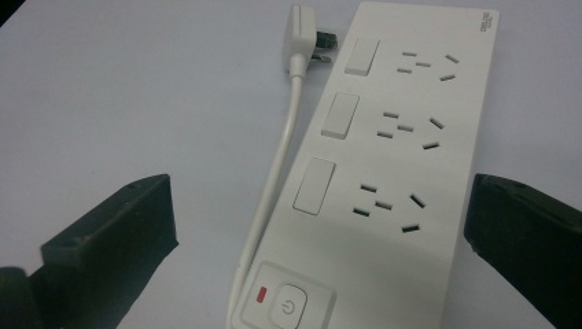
- For this image, is the spot at pixel column 271, row 254 less than 3 in away from the camera? Answer yes or no.
- no
- For this image, is the white power strip at column 383, row 178 less than 10 in away from the camera? Answer yes or no.
- yes
- For this image, is the spot at pixel column 556, row 22 less than 5.9 in away from the camera? Answer yes or no.
- no
